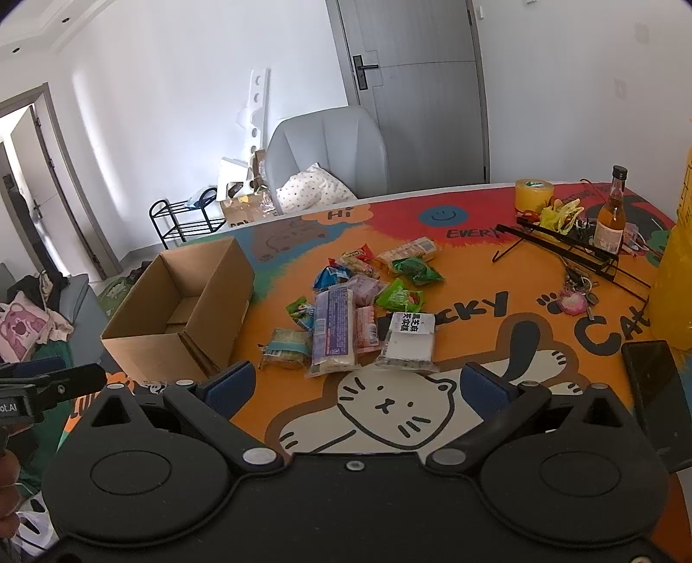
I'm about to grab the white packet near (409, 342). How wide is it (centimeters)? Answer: Close to 5.4 cm.
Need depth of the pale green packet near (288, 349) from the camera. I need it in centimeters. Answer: That's 37.2 cm.
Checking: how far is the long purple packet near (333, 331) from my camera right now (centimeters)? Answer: Estimated at 36.4 cm.
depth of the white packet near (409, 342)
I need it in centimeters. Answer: Roughly 34.2 cm.
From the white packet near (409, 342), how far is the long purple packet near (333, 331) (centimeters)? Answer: Around 8.6 cm, point to point.
